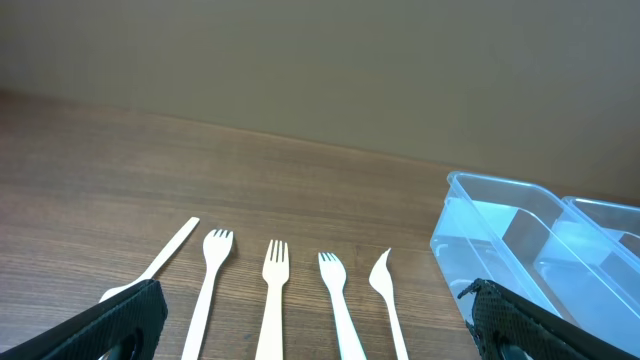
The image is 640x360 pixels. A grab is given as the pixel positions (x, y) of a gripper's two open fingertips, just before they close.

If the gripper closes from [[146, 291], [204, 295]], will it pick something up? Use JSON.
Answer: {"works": false, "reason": "misses"}

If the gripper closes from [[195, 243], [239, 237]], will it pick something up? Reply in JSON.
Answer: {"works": true}

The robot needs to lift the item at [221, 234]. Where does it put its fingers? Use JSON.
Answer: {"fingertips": [[191, 252], [240, 258]]}

